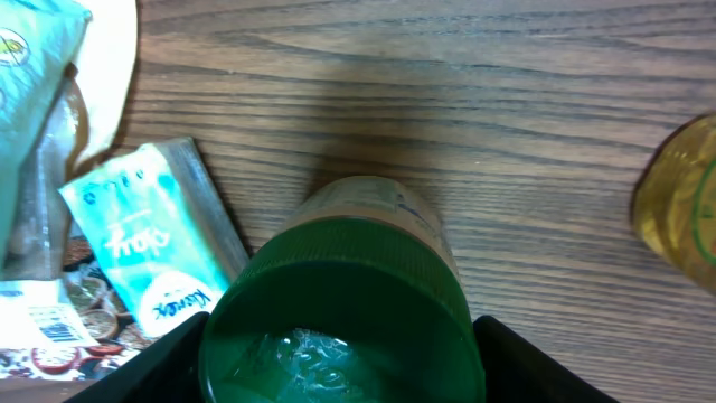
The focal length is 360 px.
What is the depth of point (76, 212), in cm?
14.3
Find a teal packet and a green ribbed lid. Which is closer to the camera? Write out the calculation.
Teal packet: pixel (148, 211), depth ≈ 14.1 cm
Green ribbed lid: pixel (344, 279), depth ≈ 7.3 cm
Depths: 7.3 < 14.1
Answer: green ribbed lid
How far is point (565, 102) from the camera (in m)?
0.137
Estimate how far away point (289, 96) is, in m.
0.149
